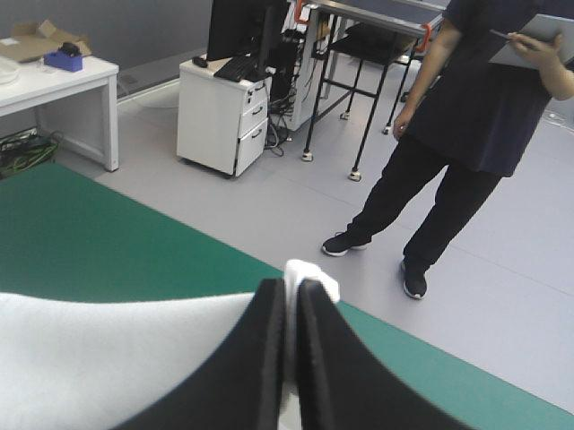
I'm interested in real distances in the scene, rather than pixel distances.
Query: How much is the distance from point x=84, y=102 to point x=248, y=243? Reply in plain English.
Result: Measured point to point, point x=84, y=102 and point x=248, y=243 are 1.2 m apart.
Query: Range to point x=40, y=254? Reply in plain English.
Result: The camera's distance to point x=40, y=254 comes out to 0.8 m.
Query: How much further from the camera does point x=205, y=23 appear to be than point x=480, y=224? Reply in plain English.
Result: With point x=480, y=224 set to zero depth, point x=205, y=23 sits at 1.3 m.
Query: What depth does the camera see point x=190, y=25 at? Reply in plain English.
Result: The distance from the camera to point x=190, y=25 is 4.0 m.
